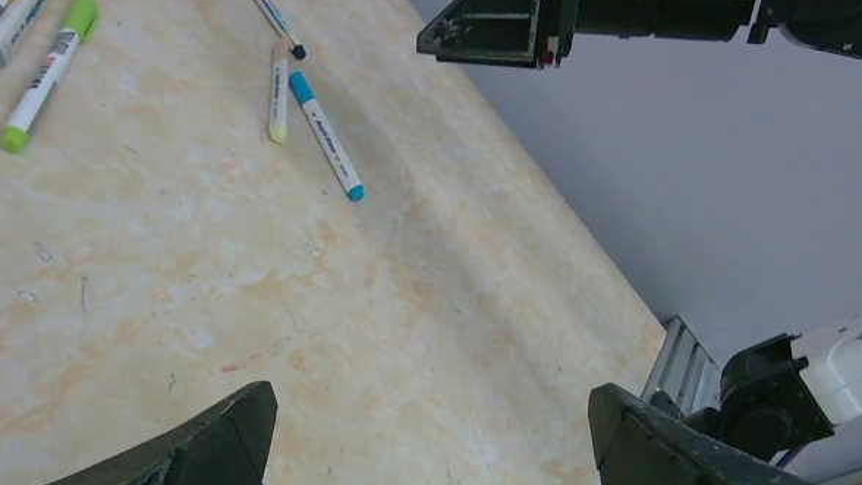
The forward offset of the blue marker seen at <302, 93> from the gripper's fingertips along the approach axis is 34.5 cm.
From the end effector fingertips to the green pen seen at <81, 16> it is 34.2 cm.
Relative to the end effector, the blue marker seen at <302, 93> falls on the left.
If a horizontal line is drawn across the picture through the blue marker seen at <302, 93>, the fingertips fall below it.
